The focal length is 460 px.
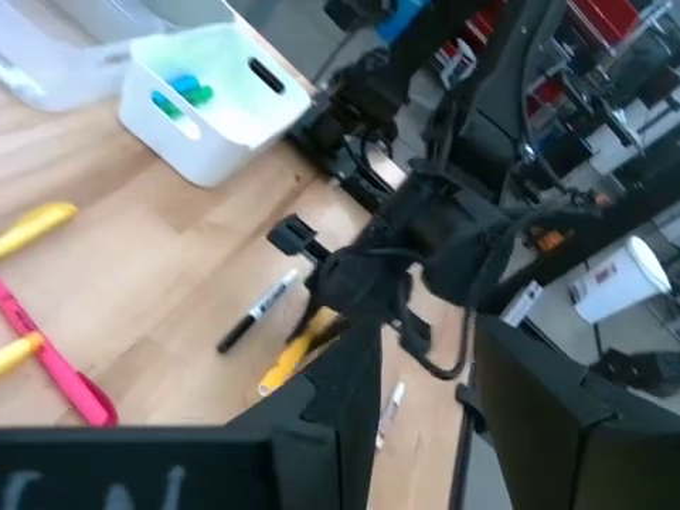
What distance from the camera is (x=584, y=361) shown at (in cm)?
283.0

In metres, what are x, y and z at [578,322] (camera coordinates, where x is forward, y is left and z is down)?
(3.128, -1.718, 0.485)

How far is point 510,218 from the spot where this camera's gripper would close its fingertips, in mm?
248

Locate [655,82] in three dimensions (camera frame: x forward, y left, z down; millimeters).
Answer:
(3213, -2375, -1303)

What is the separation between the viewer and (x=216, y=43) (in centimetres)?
57.4

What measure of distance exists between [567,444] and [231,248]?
0.453 m

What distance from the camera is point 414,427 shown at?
0.494m

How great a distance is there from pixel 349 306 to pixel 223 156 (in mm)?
219

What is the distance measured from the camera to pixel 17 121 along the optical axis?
0.427 m

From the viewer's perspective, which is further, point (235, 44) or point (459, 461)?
point (235, 44)

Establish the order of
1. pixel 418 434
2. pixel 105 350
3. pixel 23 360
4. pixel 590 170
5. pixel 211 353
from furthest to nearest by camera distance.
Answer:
pixel 590 170
pixel 418 434
pixel 211 353
pixel 105 350
pixel 23 360

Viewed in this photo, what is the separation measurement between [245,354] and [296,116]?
1.008 feet

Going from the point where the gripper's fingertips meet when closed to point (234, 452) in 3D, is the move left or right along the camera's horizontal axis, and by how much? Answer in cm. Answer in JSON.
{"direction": "left", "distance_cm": 3.0}

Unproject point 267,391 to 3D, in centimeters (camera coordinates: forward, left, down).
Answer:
(41.1, 6.3, 12.0)

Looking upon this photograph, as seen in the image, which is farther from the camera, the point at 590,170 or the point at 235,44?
the point at 590,170

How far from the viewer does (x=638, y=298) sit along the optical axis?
118.25 inches

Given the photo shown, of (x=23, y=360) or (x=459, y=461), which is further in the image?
(x=459, y=461)

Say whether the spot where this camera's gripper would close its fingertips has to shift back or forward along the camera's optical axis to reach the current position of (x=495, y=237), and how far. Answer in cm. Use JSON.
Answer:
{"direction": "forward", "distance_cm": 21.5}

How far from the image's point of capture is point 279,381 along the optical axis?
16.47 inches

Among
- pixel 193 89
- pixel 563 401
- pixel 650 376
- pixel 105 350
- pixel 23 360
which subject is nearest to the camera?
pixel 563 401

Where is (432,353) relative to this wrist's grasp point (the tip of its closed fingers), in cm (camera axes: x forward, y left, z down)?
(47.9, -9.9, 10.8)

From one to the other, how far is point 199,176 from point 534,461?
0.475 metres

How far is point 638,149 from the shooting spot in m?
3.397

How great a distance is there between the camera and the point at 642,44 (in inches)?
139.58

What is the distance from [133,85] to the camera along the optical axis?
0.458 metres

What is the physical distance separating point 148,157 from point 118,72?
8.4 cm

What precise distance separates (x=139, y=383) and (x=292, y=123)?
0.364 metres
